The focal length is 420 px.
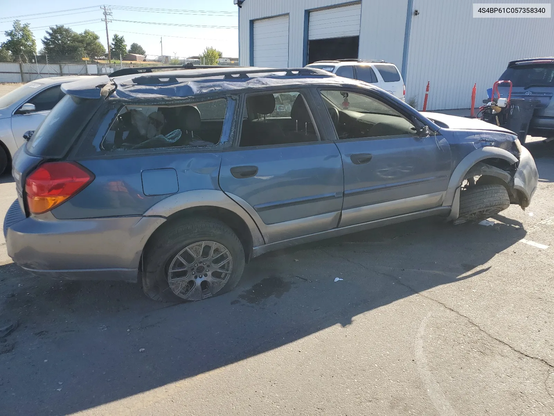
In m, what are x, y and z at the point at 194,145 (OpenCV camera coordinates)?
(-0.61, -0.47, 3.11)

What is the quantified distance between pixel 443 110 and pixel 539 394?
16318mm

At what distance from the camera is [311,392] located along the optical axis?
2391mm

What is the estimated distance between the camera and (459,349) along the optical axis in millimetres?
2736

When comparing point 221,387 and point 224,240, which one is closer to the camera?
point 221,387

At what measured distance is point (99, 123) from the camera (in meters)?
2.85

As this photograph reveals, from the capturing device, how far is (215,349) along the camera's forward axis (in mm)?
2756

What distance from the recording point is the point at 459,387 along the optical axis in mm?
2416

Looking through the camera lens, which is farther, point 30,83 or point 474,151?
point 30,83

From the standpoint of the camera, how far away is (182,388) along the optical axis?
243cm

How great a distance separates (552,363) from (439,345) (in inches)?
26.0

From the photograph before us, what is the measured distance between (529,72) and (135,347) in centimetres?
981

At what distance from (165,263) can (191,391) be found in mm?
974

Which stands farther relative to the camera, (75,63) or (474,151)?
(75,63)

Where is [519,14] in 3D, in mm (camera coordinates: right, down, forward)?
(10457, -8349, 17953)

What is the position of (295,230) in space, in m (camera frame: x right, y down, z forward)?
(0.16, 0.19, 3.51)

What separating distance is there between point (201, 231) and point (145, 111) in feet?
3.28

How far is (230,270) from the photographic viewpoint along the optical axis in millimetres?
3338

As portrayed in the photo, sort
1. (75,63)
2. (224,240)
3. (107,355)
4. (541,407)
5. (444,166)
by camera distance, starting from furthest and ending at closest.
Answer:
(75,63) → (444,166) → (224,240) → (107,355) → (541,407)

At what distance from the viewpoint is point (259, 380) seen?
249 cm

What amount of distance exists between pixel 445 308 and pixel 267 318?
1.37 metres

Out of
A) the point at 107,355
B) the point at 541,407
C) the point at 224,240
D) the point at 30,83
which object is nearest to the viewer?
the point at 541,407

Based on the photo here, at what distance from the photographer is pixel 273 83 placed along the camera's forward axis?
3.42m
